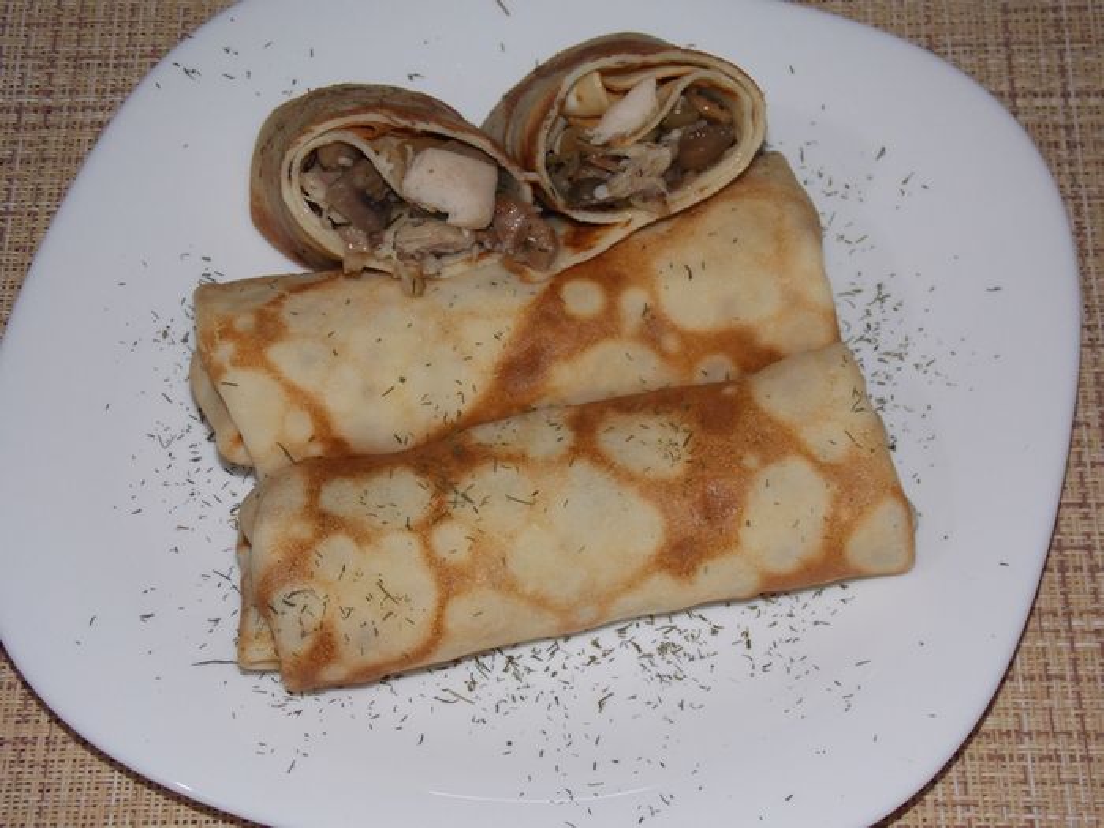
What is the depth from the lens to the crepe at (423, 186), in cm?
61.4
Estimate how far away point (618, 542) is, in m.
0.56
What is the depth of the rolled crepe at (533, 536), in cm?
58.0
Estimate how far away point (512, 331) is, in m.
0.59
